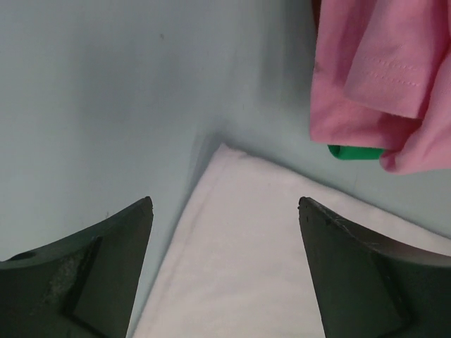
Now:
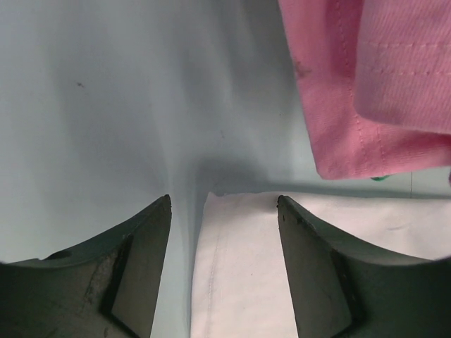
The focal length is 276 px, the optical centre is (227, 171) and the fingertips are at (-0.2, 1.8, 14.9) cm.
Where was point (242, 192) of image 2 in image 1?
[244, 151]
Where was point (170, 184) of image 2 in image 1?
[191, 137]
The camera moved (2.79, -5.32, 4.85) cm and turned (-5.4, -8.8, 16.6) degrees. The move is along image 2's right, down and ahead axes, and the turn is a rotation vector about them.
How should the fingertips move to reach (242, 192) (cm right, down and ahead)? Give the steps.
Same point in image 1: (244, 151)
Lens distortion: small
Corrected for the turn = (244, 151) rotated by (5.4, 8.8, -16.6) degrees = (277, 114)
Disparity in y = 114 - 192 = -78 px
Pixels from centre = 114 - 171 = -57 px
Depth = (focal length · move down - pixels from centre · move ahead) / disparity = (276 · (-5.32) - (-57) · 4.85) / (-78) = (-1468.32 - (-276.45)) / (-78) = -1191.87 / (-78) = 15.3 cm
Right of the camera = (x - centre x) · depth / focal length = (242 - 227) · 15.3 / 276 = 0.8 cm
Down from the camera = (y - centre y) · depth / focal length = (192 - 171) · 15.3 / 276 = 1.2 cm
Offset = (right, down, depth) - fingertips = (0.8, 1.2, 15.3) - (-0.2, 1.8, 14.9) = (1.0, -0.6, 0.4) cm
Would the fingertips close on that exact spot? maybe
